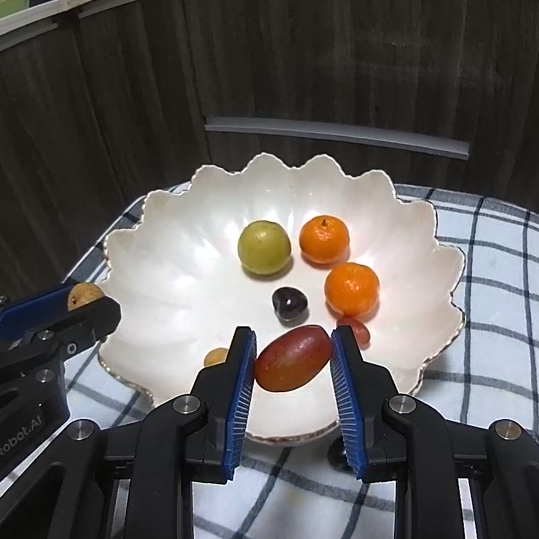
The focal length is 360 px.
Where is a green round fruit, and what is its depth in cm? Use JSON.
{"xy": [264, 247], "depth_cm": 30.6}
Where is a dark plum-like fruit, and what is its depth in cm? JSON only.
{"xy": [289, 303], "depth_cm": 27.6}
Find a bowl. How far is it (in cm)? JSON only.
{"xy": [164, 246], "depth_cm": 32.4}
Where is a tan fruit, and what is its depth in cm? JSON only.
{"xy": [81, 295], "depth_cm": 15.4}
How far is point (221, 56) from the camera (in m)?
0.675
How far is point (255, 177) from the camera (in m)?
0.371
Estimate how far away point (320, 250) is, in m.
0.318
